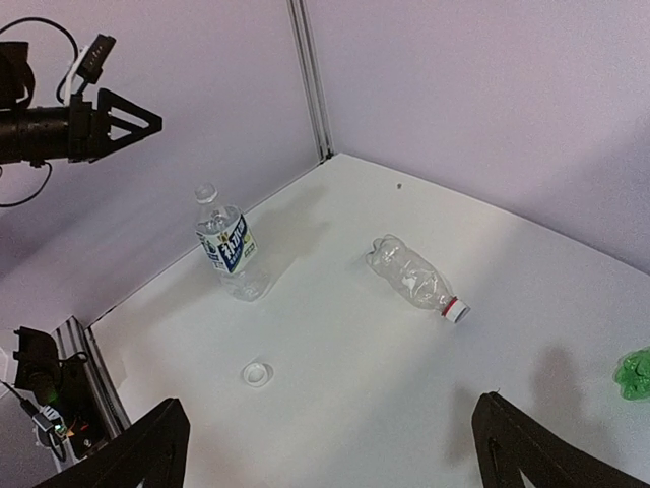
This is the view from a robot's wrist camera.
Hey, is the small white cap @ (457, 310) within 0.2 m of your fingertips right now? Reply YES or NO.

NO.

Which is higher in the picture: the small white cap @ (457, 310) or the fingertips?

The small white cap @ (457, 310).

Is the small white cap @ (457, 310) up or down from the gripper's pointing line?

Down.

